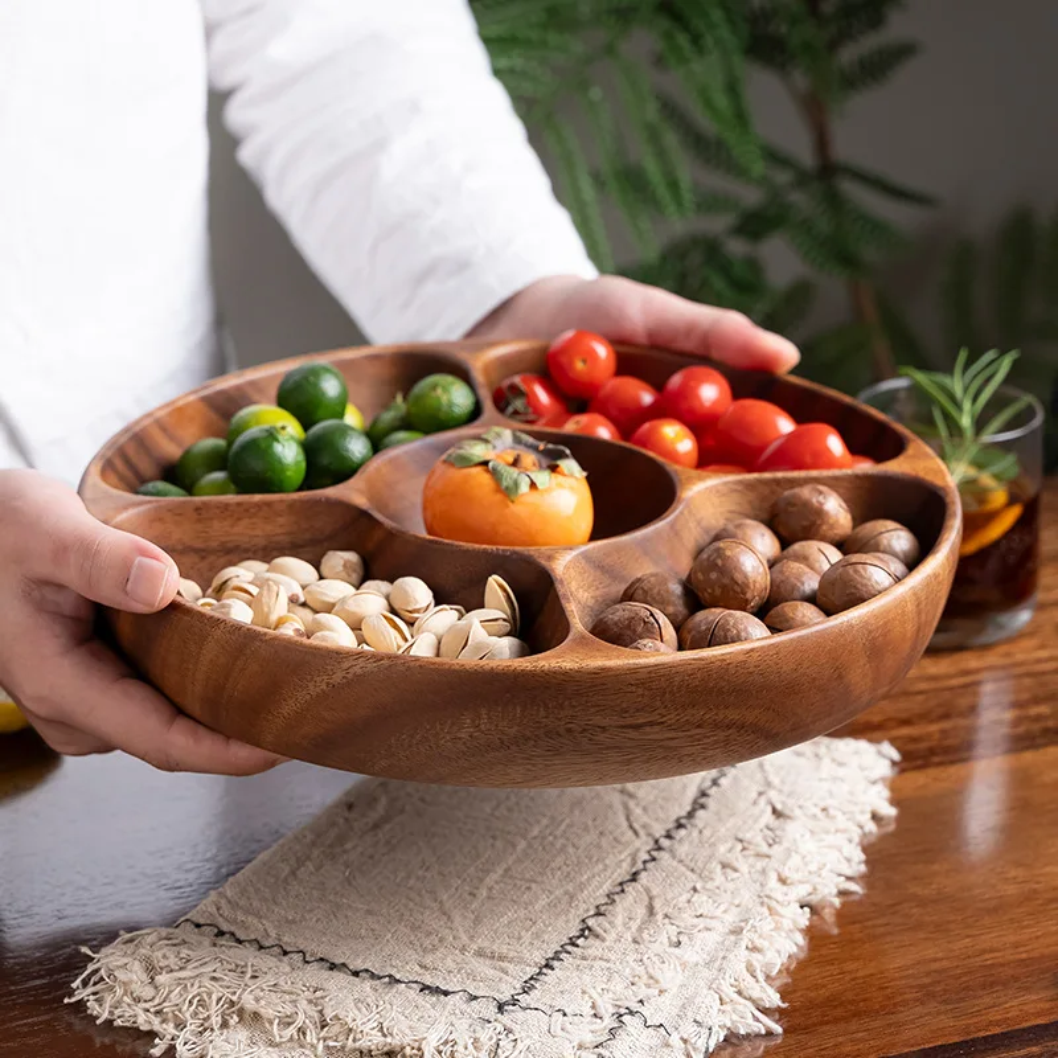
Operator: Of the round wooden bowl near [550, 586] and the glass tumbler near [984, 519], which is a longer way from the camera?
Robot: It's the glass tumbler.
Operator: how far away is the surface at [410, 636] from the camera in this shot
I need it in inches.
Robot: Depth: 26.8 inches.
Operator: What's the distance to the orange persimmon near [508, 493] from the camera position, in inches?
Robot: 28.2 inches from the camera.
Operator: From the viewpoint of this shot, is the surface at [624, 884] under 10 inches away? (yes/no)
Robot: no
Operator: What is the direct line distance between the round wooden bowl near [550, 586] and the glass tumbler near [984, 519], in inches?
Robot: Around 8.9 inches, point to point.
